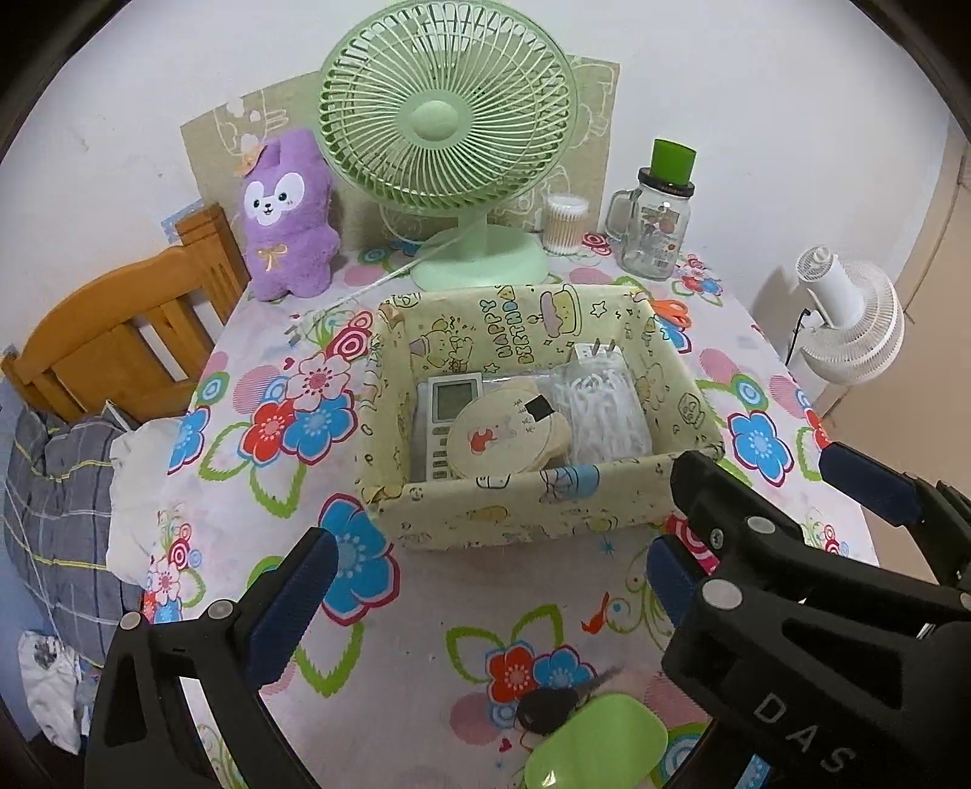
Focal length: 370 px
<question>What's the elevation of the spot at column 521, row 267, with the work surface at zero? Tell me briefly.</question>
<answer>Its height is 0.7 inches.</answer>
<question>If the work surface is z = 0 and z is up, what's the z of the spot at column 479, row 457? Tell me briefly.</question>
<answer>It's 1.9 inches up.</answer>
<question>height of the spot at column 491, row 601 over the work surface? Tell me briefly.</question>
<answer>Its height is 0.0 inches.</answer>
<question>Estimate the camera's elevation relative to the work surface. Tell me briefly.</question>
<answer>It's 9.9 inches up.</answer>
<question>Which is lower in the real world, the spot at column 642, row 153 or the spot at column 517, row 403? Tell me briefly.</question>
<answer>It's the spot at column 517, row 403.</answer>
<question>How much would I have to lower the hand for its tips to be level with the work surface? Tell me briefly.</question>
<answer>The tips are 4.9 inches up.</answer>
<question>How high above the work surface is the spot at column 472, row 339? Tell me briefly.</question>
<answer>It's 2.3 inches up.</answer>
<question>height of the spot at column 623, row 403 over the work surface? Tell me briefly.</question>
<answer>It's 2.1 inches up.</answer>
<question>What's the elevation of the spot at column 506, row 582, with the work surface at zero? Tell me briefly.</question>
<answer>Its height is 0.0 inches.</answer>
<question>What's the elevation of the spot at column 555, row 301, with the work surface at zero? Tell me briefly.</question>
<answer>Its height is 3.4 inches.</answer>
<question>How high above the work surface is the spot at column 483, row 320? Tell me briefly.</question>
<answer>Its height is 2.9 inches.</answer>
